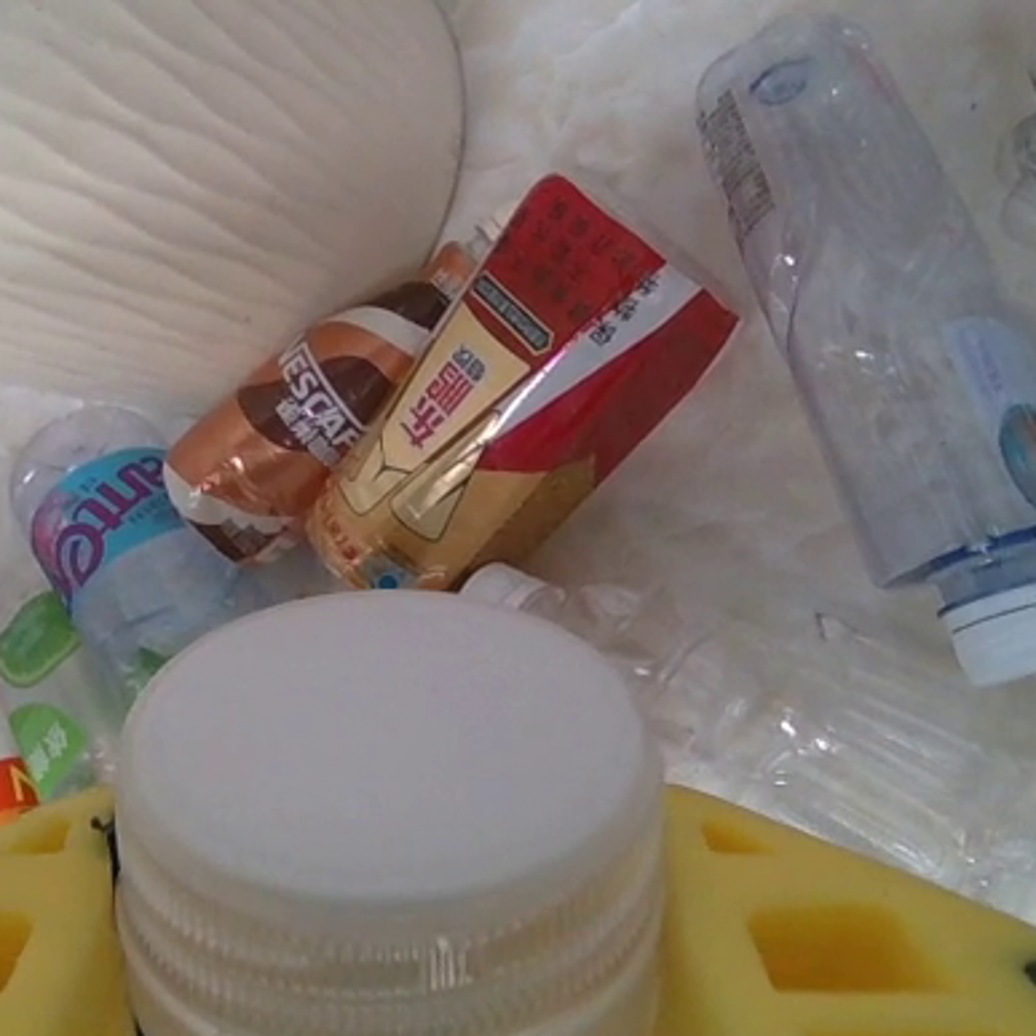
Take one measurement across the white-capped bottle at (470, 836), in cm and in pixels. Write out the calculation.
Physical size ~ 3.7 cm
Edge pixels: (116, 836), (662, 836)
Size in pixels = 662 - 116 = 546 px
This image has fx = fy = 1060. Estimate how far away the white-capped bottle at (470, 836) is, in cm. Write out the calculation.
Distance = focal length * physical size / size in pixels = 1060 * 3.7 / 546 = 7.2 cm
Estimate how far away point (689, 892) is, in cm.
7.2
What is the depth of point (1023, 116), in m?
0.291
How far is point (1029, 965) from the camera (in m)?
0.062
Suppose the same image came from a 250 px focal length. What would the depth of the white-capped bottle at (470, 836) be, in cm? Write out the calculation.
Distance = focal length * physical size / size in pixels = 250 * 3.7 / 546 = 1.7 cm
